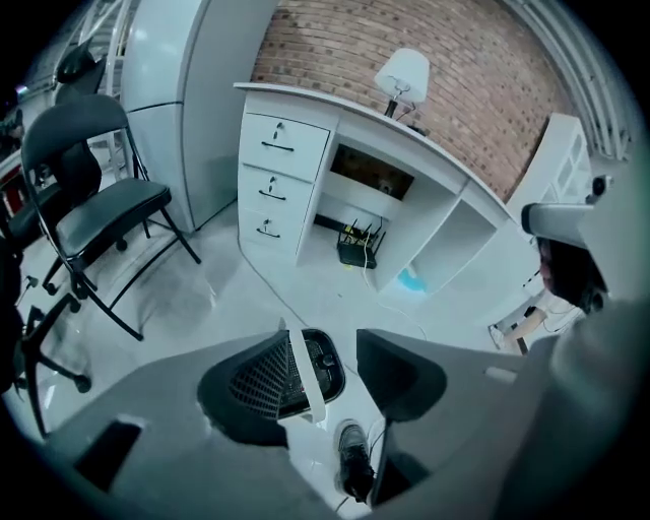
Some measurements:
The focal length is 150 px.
router (x, y) - (361, 248)
Euclidean the spot at pixel (456, 343)–the spot at pixel (455, 322) - 189 millimeters
white desk (x, y) - (334, 133)
farthest of the spot at pixel (196, 343) and the spot at pixel (251, 233) - the spot at pixel (251, 233)
